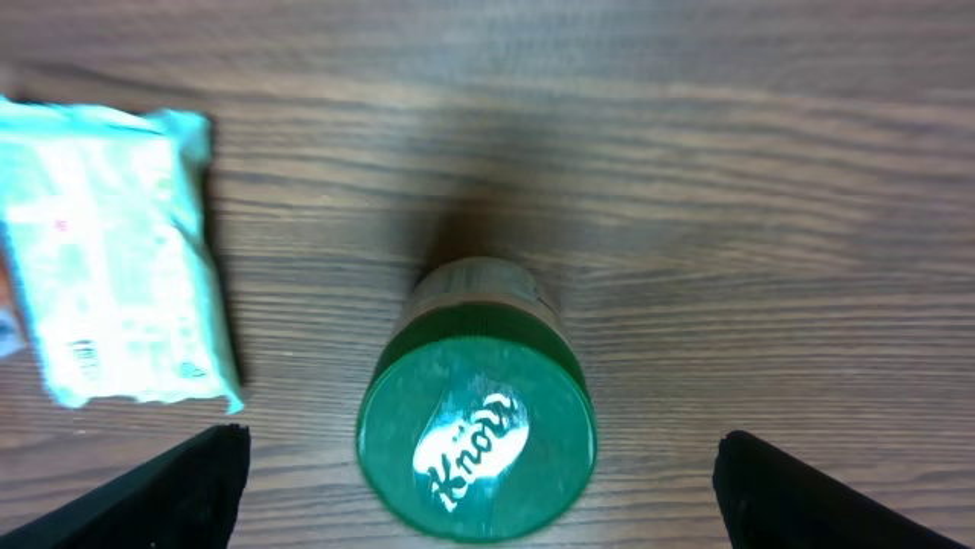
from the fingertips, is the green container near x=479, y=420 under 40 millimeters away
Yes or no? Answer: yes
